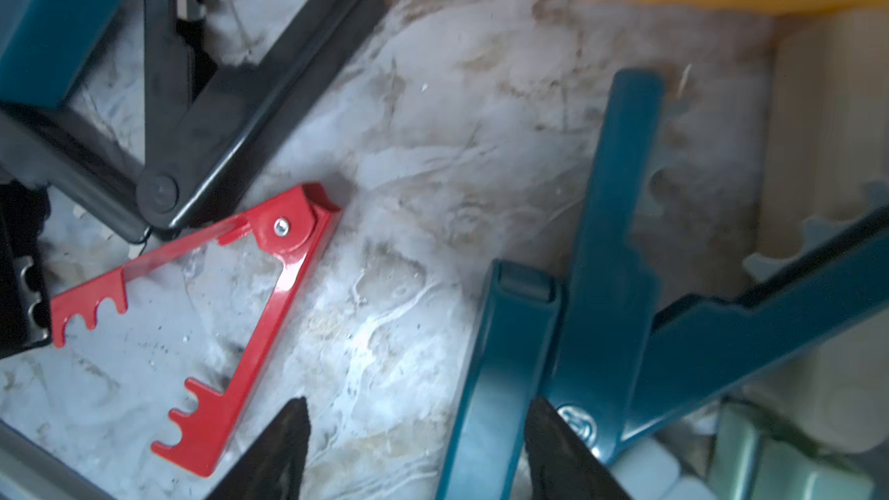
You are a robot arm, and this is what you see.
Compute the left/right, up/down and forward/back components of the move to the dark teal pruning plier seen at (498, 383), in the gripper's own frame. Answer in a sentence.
Move the gripper 0.029 metres to the right, 0.021 metres down and 0.028 metres forward.

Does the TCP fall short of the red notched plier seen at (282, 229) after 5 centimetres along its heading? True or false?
True

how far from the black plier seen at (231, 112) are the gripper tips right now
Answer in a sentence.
The straight-line distance between the gripper tips and the black plier seen at (231, 112) is 0.137 metres.

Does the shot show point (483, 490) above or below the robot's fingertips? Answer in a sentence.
Point (483, 490) appears below the robot's fingertips in the shot.

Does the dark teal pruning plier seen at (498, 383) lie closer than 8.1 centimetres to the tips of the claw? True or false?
True

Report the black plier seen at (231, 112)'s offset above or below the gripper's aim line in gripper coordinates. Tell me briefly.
The gripper should go 0.060 metres up.

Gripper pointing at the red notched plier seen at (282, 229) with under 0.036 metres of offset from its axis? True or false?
False

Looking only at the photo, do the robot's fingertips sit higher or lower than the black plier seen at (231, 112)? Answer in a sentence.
In the photo, the robot's fingertips appear lower than the black plier seen at (231, 112).

